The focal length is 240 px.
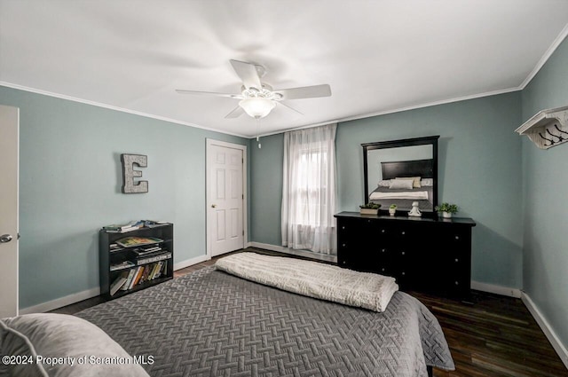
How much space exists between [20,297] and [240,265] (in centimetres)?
252

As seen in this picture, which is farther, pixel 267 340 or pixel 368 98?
pixel 368 98

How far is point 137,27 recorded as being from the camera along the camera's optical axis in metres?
1.65

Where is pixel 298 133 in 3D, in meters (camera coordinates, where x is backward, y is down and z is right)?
(-4.47, -1.04, 0.28)

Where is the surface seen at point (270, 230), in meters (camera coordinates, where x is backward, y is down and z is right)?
(-4.99, 0.88, -0.29)

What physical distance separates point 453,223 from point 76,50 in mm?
4039

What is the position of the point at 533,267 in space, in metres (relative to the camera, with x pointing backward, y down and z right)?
(-2.44, 0.81, 2.57)

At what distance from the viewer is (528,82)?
2570 mm

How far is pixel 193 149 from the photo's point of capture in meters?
4.16

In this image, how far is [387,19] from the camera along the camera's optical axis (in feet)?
5.22

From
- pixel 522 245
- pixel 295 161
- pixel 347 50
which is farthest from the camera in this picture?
pixel 295 161

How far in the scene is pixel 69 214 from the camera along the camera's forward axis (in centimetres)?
283

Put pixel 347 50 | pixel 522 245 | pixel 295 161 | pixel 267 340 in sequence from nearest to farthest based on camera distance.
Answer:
pixel 267 340 → pixel 347 50 → pixel 522 245 → pixel 295 161

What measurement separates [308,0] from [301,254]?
3.91 meters

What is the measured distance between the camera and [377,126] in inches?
147

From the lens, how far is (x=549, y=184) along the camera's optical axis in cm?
208

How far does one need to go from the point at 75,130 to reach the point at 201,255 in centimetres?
258

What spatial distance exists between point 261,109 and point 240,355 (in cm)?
189

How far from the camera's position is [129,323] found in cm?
126

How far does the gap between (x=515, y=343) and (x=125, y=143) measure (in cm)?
482

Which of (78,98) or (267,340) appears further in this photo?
(78,98)

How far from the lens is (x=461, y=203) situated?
3105 mm

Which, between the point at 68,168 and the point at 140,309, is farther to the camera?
the point at 68,168
